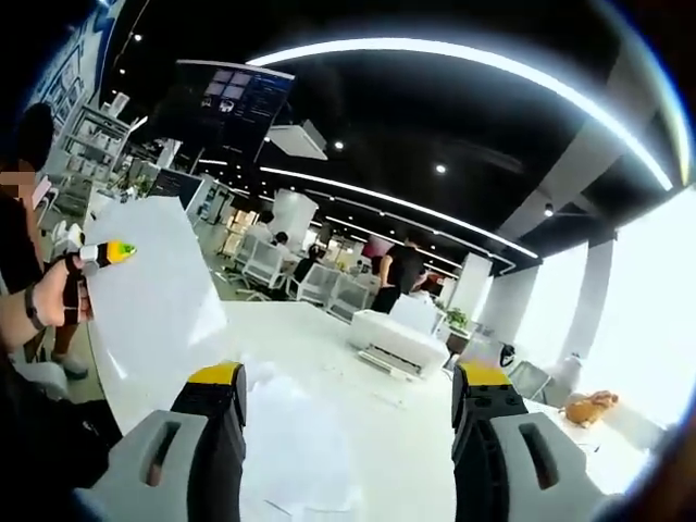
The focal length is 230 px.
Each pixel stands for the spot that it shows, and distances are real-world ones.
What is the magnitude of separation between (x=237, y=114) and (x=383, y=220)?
5.296 m

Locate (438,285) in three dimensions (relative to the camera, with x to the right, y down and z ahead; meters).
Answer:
(2.315, 0.545, 5.565)

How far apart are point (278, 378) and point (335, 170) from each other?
4.504 metres

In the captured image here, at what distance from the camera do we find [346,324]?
1.217 meters

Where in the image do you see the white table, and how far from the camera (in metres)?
(326, 348), 0.790 metres

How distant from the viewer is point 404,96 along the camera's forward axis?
1.931 m

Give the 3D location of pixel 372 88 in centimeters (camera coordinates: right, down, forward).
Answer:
(26.2, -194.6, 198.0)

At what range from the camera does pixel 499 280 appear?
218.09 inches

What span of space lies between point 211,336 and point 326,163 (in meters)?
4.495

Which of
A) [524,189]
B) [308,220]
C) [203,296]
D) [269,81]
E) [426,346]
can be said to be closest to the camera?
[203,296]

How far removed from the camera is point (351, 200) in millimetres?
5332

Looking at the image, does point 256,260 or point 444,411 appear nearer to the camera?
point 444,411

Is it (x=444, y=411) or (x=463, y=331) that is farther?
(x=463, y=331)

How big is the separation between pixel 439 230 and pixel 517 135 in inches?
139.59

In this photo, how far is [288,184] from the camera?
5.486 meters

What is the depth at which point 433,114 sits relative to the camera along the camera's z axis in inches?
79.47

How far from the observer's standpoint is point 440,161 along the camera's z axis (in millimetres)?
2806

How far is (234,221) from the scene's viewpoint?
4.828 meters
